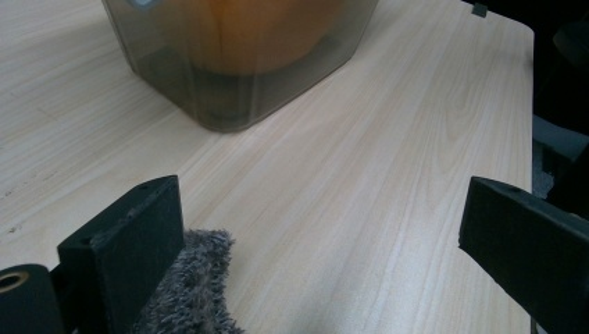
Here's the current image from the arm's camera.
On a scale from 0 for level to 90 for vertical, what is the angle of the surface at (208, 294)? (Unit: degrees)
56°.

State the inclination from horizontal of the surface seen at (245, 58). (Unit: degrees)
86°.

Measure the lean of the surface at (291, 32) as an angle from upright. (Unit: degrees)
3°.

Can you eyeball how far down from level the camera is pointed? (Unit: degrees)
51°.

